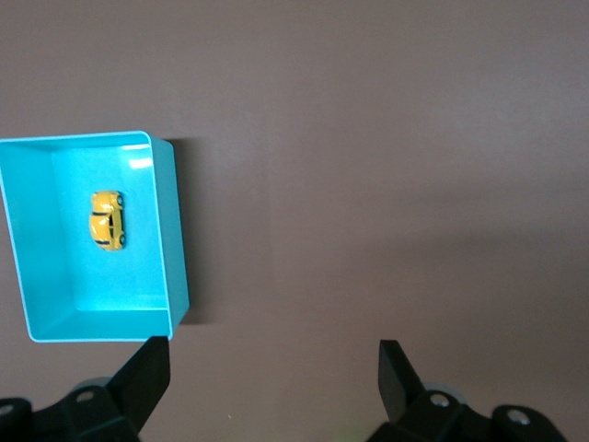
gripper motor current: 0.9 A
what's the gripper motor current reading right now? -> the gripper motor current is 0.9 A.
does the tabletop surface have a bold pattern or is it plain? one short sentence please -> it's plain brownish grey with a soft sheen and no bold pattern.
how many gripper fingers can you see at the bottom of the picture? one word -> two
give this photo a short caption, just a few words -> toy in a plastic container
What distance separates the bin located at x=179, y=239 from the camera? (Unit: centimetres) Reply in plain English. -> 61.5 cm or so.
